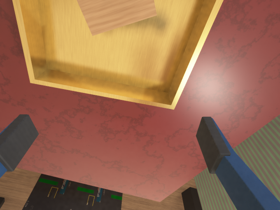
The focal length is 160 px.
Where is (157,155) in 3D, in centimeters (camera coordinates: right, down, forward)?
(4.0, 11.3, 36.0)

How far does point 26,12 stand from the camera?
16.8 centimetres

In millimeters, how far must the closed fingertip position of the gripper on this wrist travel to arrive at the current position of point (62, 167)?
369

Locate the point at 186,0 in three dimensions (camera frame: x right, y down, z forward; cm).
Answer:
(5.3, -11.9, 18.1)

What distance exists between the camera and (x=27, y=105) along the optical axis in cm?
27.8

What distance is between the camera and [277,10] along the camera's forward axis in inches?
7.44

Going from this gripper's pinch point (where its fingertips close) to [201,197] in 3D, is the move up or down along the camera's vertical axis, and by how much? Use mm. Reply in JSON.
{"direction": "down", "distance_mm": 335}

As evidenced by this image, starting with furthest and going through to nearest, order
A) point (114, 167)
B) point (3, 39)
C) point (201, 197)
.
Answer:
point (201, 197), point (114, 167), point (3, 39)

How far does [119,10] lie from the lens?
15.0 centimetres

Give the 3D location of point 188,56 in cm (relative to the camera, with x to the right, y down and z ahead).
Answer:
(6.0, -6.0, 19.8)

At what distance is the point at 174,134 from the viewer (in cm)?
31.9

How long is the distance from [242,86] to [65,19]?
0.883 ft

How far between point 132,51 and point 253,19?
154 mm

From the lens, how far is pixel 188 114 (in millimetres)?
287

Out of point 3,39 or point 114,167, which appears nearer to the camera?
point 3,39

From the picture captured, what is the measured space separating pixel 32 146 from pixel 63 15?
288 millimetres

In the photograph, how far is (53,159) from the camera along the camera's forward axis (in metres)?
0.37

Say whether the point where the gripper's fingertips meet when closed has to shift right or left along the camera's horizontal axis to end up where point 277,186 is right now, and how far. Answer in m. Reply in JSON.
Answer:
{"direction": "right", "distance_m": 0.363}

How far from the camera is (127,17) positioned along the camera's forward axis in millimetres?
154

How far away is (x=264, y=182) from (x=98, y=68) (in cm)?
51.7

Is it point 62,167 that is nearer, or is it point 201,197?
point 62,167

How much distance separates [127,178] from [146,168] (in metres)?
0.07

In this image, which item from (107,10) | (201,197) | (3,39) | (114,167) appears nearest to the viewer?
(107,10)

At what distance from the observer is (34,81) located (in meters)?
0.21

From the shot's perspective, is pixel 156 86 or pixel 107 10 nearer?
pixel 107 10

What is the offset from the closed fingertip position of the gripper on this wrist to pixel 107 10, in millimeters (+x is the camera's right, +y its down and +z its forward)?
(-16, -103, 47)

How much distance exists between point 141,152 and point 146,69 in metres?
0.20
